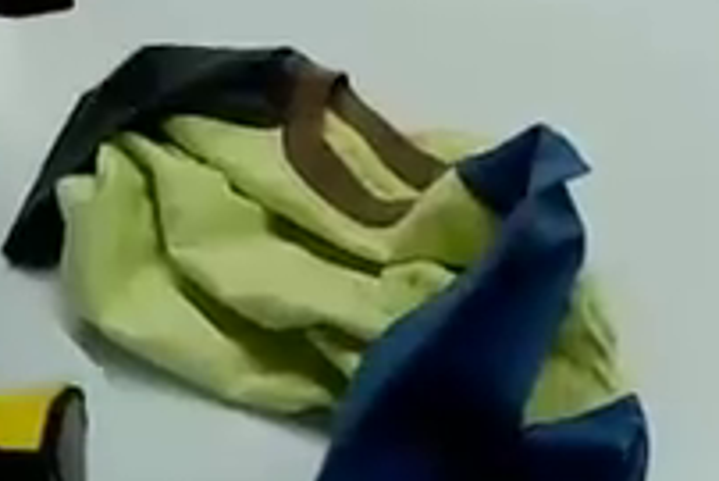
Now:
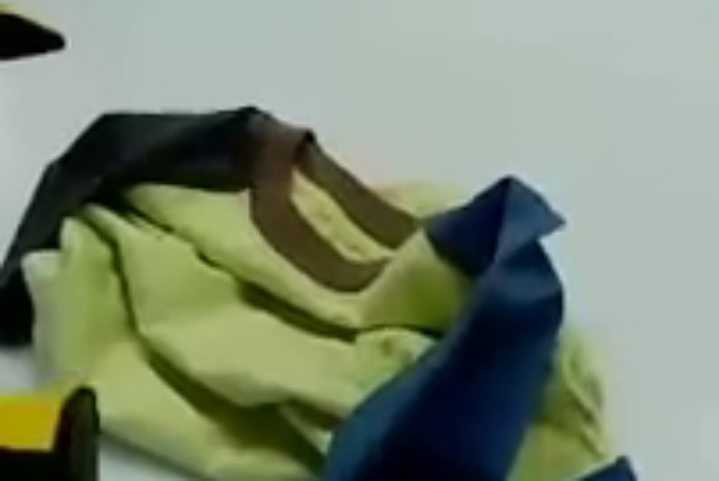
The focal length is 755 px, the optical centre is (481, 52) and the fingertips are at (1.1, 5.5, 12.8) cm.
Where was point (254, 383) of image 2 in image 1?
[282, 306]
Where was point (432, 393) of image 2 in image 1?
[455, 324]
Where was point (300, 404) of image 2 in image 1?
[329, 327]
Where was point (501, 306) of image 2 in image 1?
[527, 244]
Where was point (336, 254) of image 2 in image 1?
[365, 191]
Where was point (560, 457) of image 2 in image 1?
[574, 390]
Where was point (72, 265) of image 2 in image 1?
[106, 189]
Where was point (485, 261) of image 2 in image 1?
[515, 200]
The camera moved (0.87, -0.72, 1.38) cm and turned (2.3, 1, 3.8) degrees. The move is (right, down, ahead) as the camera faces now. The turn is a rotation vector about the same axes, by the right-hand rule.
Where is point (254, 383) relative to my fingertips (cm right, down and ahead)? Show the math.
Same point in image 1: (282, 306)
Lens distortion: too large to triangulate
Depth by eye ≈ 21.7 cm
Right of the camera ≈ -7.2 cm
Down from the camera ≈ 10.5 cm
From the fingertips = (right, down, depth) - fingertips = (-7.2, 10.5, 21.7) - (1.1, 5.5, 12.8) = (-8.3, 5.0, 8.9) cm
Between the fingers? no
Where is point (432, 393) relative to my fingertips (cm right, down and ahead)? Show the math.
Same point in image 1: (455, 324)
Lens distortion: too large to triangulate
Depth by eye ≈ 16.5 cm
Right of the camera ≈ -1.2 cm
Down from the camera ≈ 8.0 cm
From the fingertips = (right, down, depth) - fingertips = (-1.2, 8.0, 16.5) - (1.1, 5.5, 12.8) = (-2.3, 2.5, 3.7) cm
Between the fingers? no
